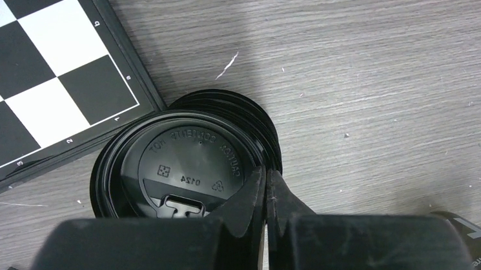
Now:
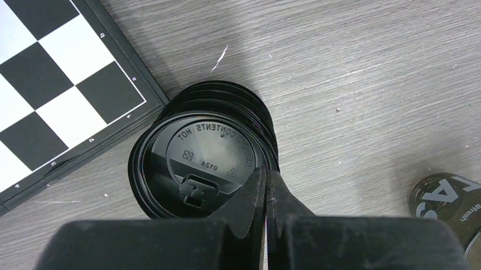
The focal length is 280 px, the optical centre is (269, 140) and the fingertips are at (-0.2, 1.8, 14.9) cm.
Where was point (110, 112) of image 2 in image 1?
[95, 112]
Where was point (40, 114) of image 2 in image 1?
[10, 105]
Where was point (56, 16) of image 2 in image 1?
out of view
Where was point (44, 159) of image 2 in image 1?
[10, 156]
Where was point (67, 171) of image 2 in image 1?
[36, 173]
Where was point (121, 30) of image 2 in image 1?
[120, 20]
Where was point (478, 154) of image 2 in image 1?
[480, 195]
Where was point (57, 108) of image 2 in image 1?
[32, 100]
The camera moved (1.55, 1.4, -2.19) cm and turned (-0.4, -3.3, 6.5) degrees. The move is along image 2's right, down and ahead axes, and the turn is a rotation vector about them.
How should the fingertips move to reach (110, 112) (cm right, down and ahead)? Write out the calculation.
Same point in image 1: (95, 112)
Lens distortion: small
Without the rotation = (95, 112) rotated by (0.4, 3.3, -6.5) degrees = (114, 129)
Parallax in y = 129 - 112 = 17 px
Pixels from centre = 129 - 140 = -11 px
Depth = (focal length · move down - pixels from centre · move ahead) / parallax = (280 · 1.4 - (-11) · (-2.19)) / 17 = (392 - 24.09) / 17 = 367.91 / 17 = 21.6 cm
Right of the camera = (x - centre x) · depth / focal length = (110 - 269) · 21.6 / 280 = -12.3 cm
Down from the camera = (y - centre y) · depth / focal length = (112 - 140) · 21.6 / 280 = -2.2 cm
From the fingertips = (right, down, depth) - fingertips = (-12.3, -2.2, 21.6) - (-0.2, 1.8, 14.9) = (-12.1, -4.0, 6.7) cm
If I closed now, would that point be between the fingertips? no
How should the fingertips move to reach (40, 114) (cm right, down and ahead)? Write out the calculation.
Same point in image 1: (10, 105)
Lens distortion: small
Without the rotation = (10, 105) rotated by (0.4, 3.3, -6.5) degrees = (36, 132)
Parallax in y = 132 - 114 = 18 px
Pixels from centre = 132 - 140 = -8 px
Depth = (focal length · move down - pixels from centre · move ahead) / parallax = (280 · 1.4 - (-8) · (-2.19)) / 18 = (392 - 17.52) / 18 = 374.48 / 18 = 20.8 cm
Right of the camera ≈ -17.3 cm
Down from the camera ≈ -2.0 cm
From the fingertips = (right, down, depth) - fingertips = (-17.3, -2.0, 20.8) - (-0.2, 1.8, 14.9) = (-17.1, -3.8, 5.9) cm
If I closed now, would that point be between the fingertips? no
